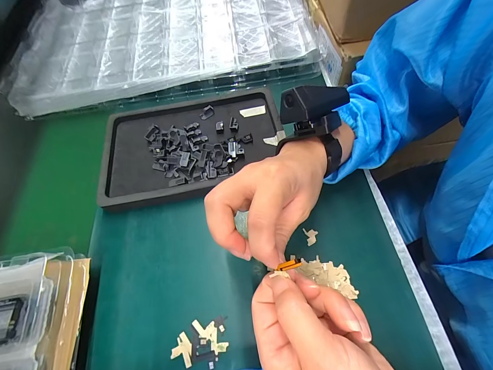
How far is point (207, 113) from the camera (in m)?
0.349
